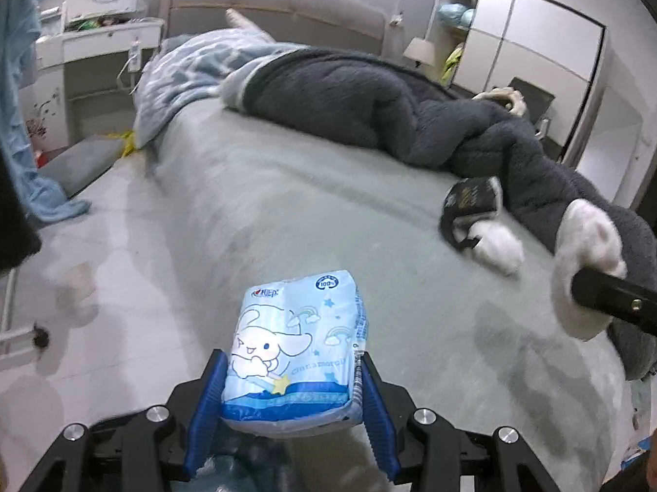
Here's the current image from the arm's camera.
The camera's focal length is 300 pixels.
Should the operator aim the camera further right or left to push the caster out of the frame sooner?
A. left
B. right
B. right
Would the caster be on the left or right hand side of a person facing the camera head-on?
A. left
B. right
B. right
